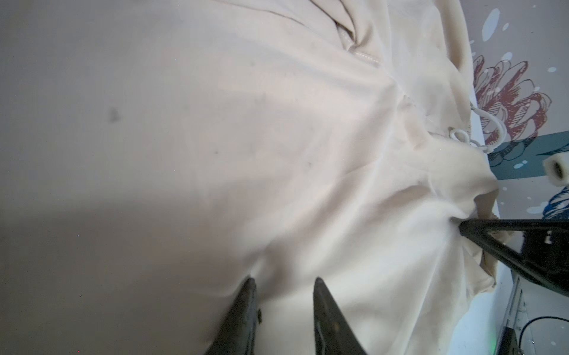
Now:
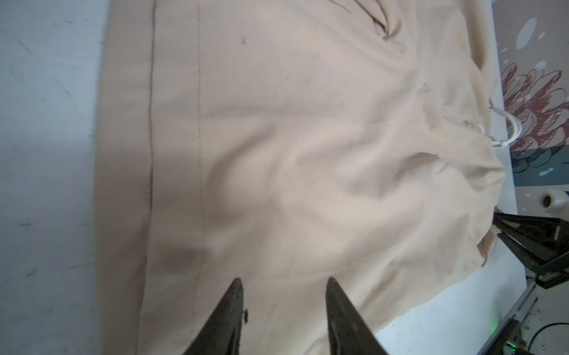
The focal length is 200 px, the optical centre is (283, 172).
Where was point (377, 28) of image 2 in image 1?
[343, 36]
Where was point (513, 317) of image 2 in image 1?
[507, 324]
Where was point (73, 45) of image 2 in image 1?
out of view
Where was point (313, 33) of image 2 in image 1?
[248, 55]
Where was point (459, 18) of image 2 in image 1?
[434, 14]
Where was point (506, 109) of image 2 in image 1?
[478, 104]
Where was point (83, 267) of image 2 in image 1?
out of view
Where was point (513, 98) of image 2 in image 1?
[483, 92]
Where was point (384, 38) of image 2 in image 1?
[352, 49]
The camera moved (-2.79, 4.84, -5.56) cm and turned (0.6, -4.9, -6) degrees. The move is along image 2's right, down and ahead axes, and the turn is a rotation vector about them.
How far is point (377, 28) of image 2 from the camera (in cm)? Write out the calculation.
Match in image 1: (343, 36)
Lens distortion: small, but non-square pixels can throw off triangulation
Estimated depth ≈ 20.6 cm
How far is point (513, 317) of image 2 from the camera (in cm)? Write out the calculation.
Match in image 1: (507, 324)
Lens distortion: small, but non-square pixels can throw off triangulation
Estimated depth ≈ 39.4 cm
